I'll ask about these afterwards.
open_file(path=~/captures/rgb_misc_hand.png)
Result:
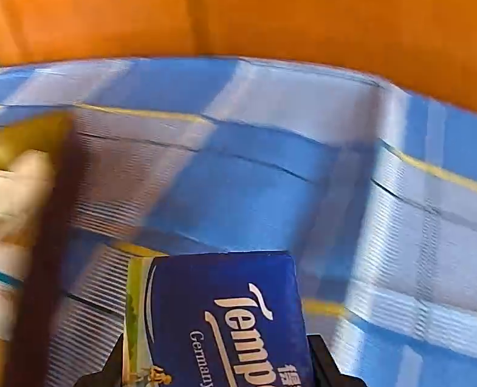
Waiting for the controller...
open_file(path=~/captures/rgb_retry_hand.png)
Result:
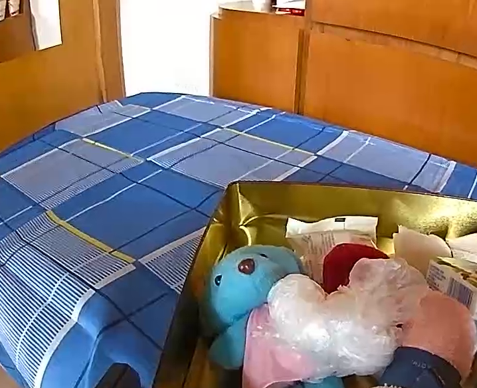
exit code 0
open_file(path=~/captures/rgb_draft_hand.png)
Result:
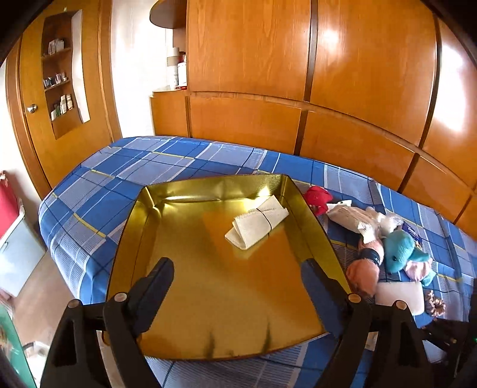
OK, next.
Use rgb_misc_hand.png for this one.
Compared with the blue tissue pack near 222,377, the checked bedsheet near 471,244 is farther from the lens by 14cm.
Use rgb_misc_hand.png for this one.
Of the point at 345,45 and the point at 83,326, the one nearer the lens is the point at 83,326.
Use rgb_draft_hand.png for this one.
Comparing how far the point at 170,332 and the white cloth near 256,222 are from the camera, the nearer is the point at 170,332.
